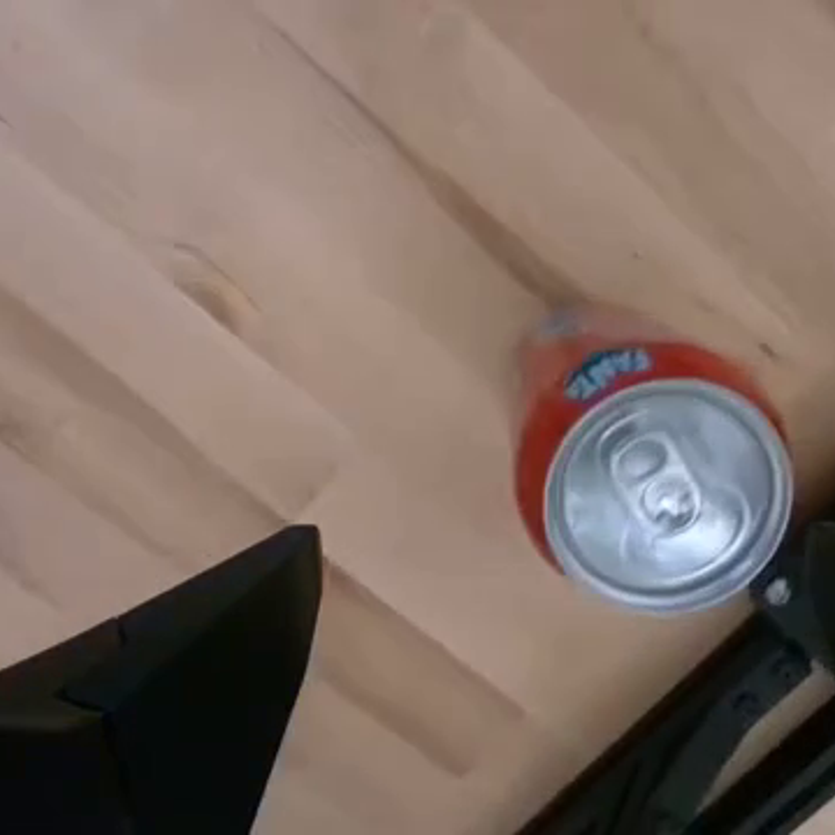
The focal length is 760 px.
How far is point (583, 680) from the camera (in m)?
0.307
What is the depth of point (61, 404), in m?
0.279
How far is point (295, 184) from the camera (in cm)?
26.0
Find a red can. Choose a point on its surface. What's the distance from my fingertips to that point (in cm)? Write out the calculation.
Where the fingertips would meet: at (573, 550), depth: about 10.9 cm
Red can: at (659, 474), depth: about 15.6 cm
Ahead = object depth - fingertip depth = 15.6 - 10.9 = 4.7 cm
Right of the fingertips: about 2.2 cm
Down from the fingertips: about -0.8 cm
Total distance = sqrt(ahead^2 + right^2 + down^2) = sqrt(4.7^2 + 2.2^2 + (-0.8)^2) = 5.3 cm
